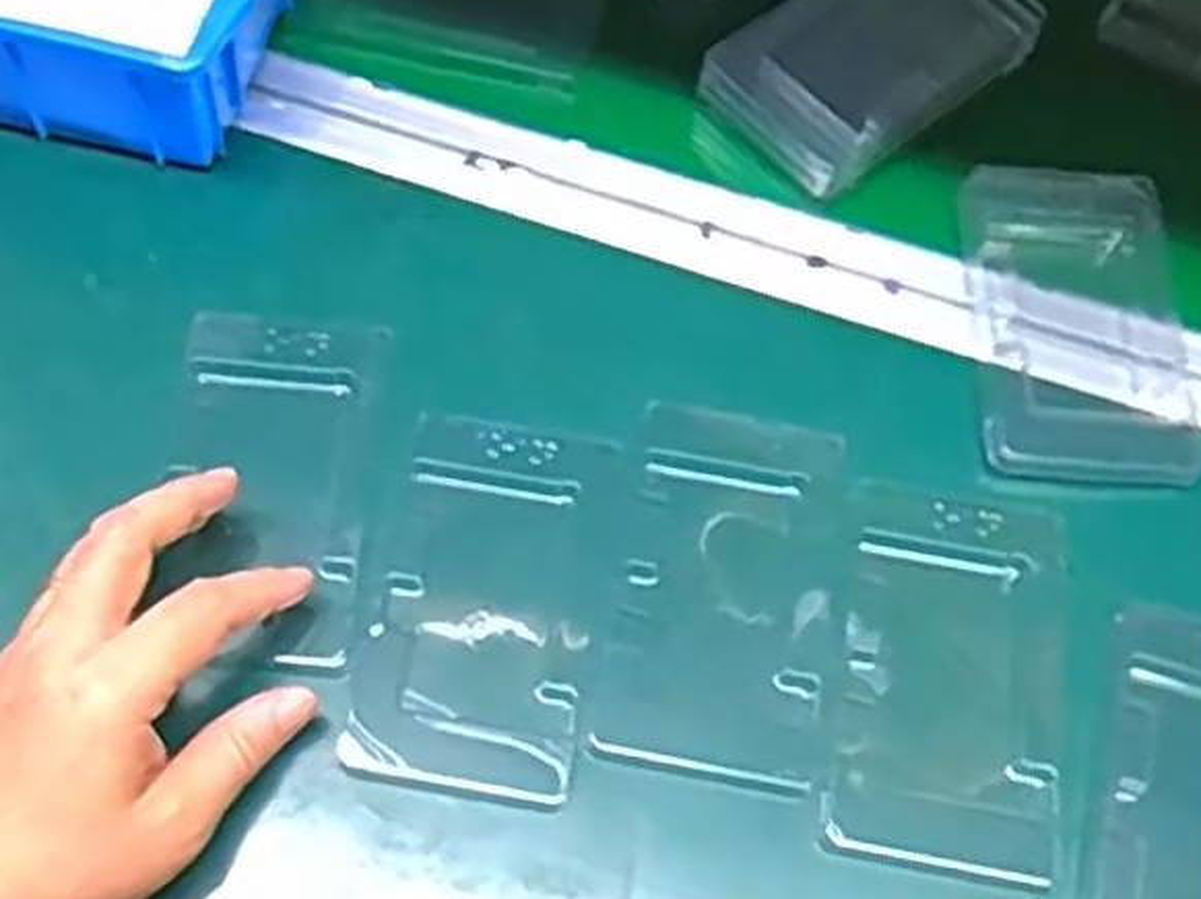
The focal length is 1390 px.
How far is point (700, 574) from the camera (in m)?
0.465
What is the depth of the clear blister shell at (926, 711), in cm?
45.6
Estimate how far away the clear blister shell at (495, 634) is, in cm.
46.3
